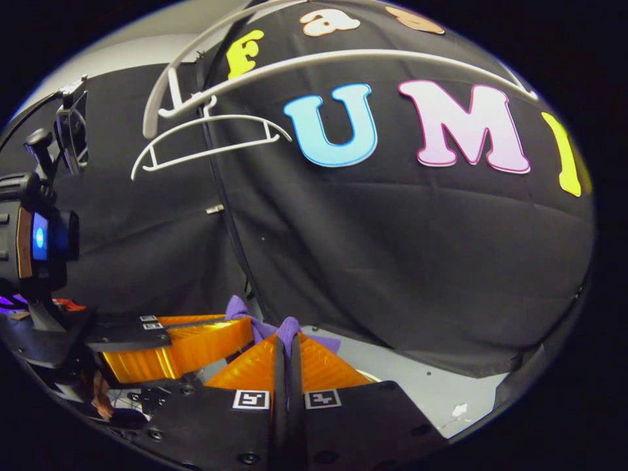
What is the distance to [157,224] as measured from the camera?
2.312ft

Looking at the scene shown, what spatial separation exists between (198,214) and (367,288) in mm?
826

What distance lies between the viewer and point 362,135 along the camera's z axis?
0.570 metres

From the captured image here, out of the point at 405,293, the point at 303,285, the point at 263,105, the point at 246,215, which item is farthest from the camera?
the point at 303,285

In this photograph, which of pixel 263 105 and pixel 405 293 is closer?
pixel 263 105

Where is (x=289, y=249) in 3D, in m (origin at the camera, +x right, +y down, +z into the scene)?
(-0.113, 0.074, 0.961)

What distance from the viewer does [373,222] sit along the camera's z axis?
0.712 m

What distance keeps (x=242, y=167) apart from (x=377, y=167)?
0.533 m

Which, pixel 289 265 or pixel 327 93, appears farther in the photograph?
pixel 289 265

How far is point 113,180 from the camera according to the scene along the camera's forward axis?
0.512 meters

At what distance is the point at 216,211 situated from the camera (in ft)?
2.736

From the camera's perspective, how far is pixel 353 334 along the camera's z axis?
1130 millimetres

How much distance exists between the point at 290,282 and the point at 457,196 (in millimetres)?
878

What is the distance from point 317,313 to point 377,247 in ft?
2.185

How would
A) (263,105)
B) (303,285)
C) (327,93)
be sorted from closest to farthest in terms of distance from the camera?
(327,93)
(263,105)
(303,285)

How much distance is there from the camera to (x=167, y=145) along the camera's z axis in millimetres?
696

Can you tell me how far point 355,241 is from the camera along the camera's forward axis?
79.5cm

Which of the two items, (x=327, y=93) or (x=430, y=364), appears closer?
(x=327, y=93)

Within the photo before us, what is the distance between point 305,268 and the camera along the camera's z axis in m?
1.007

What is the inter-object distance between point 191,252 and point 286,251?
447 mm

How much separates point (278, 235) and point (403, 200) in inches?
22.06

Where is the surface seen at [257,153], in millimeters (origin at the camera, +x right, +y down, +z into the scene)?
(-214, -373, 751)

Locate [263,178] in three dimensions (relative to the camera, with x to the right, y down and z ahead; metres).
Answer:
(-0.199, -0.264, 0.810)
